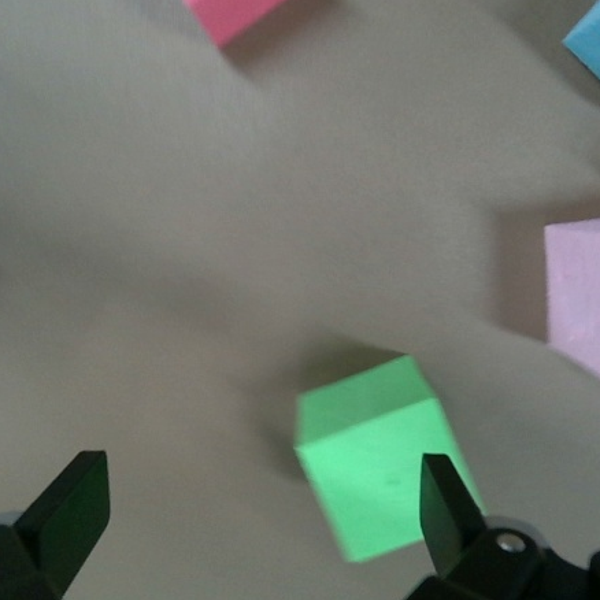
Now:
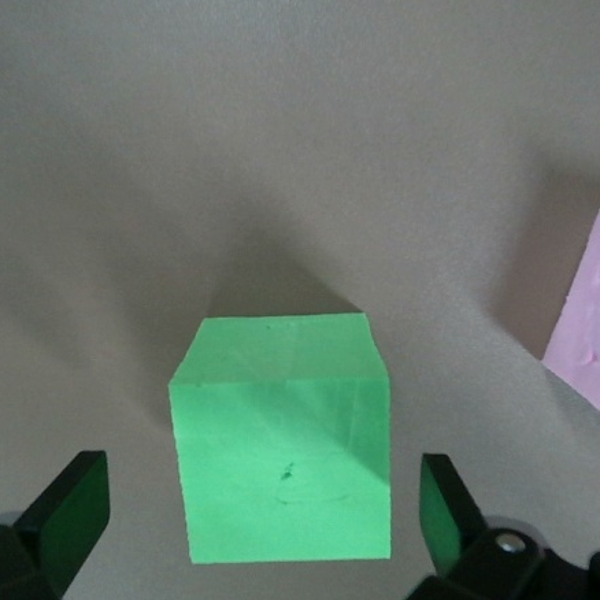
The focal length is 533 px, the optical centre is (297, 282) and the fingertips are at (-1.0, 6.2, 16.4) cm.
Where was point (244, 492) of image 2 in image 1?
[370, 504]
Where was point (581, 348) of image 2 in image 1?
[568, 328]
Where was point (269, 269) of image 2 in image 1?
[333, 348]
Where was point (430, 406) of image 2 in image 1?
[479, 404]
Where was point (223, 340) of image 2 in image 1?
[319, 407]
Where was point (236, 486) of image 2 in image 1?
[363, 502]
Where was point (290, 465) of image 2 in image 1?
[394, 476]
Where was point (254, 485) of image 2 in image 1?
[374, 497]
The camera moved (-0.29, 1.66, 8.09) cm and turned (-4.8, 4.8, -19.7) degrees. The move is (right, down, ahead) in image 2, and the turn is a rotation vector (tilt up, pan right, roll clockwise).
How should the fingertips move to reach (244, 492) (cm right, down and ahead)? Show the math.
In image 1: (370, 504)
Lens distortion: small
With the camera's turn undone = (370, 504) rotated by (4.8, -4.8, 19.7) degrees = (255, 457)
Shift in y = 457 - 492 = -35 px
Pixels from centre = 457 - 282 = 175 px
Depth = (focal length * move down - pixels from centre * move ahead) / shift = (533 * 1.66 - 175 * 8.09) / (-35) = (884.78 - 1415.75) / (-35) = -530.97 / (-35) = 15.2 cm
Right of the camera = (x - centre x) * depth / focal length = (244 - 297) * 15.2 / 533 = -1.5 cm
Down from the camera = (y - centre y) * depth / focal length = (492 - 282) * 15.2 / 533 = 6.0 cm
Offset = (right, down, depth) - fingertips = (-1.5, 6.0, 15.2) - (-1.0, 6.2, 16.4) = (-0.5, -0.2, -1.2) cm
Between the fingers? yes
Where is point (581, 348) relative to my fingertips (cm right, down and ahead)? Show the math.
In image 1: (568, 328)
Lens distortion: small
With the camera's turn undone = (568, 328) rotated by (4.8, -4.8, 19.7) degrees = (490, 360)
Shift in x = 490 - 581 = -91 px
Pixels from centre = 490 - 297 = 193 px
Depth = (focal length * move right - pixels from centre * move ahead) / shift = (533 * (-0.29) - 193 * 8.09) / (-91) = (-154.57 - 1561.37) / (-91) = -1715.94 / (-91) = 18.9 cm
Right of the camera = (x - centre x) * depth / focal length = (581 - 297) * 18.9 / 533 = 10.1 cm
Down from the camera = (y - centre y) * depth / focal length = (348 - 282) * 18.9 / 533 = 2.3 cm
Offset = (right, down, depth) - fingertips = (10.1, 2.3, 18.9) - (-1.0, 6.2, 16.4) = (11.1, -3.9, 2.5) cm
Between the fingers? no
